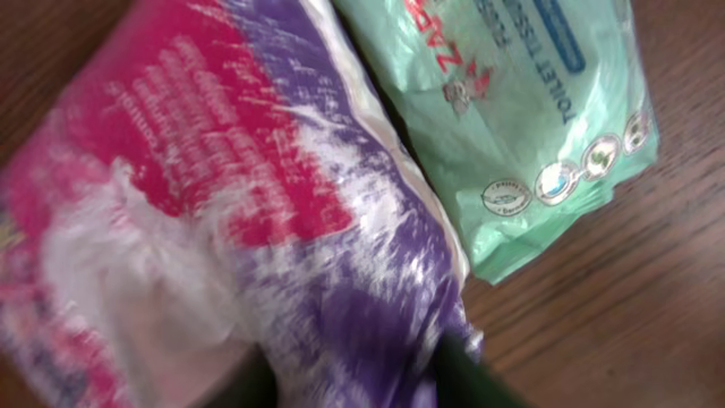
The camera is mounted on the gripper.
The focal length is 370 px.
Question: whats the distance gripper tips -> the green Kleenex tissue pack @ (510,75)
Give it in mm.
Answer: Approx. 84 mm

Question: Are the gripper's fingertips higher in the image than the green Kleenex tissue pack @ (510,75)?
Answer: No

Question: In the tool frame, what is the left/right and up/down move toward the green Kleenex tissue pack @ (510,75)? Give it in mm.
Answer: 43 mm to the right, then 59 mm up

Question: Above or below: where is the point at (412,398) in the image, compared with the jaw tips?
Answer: Below

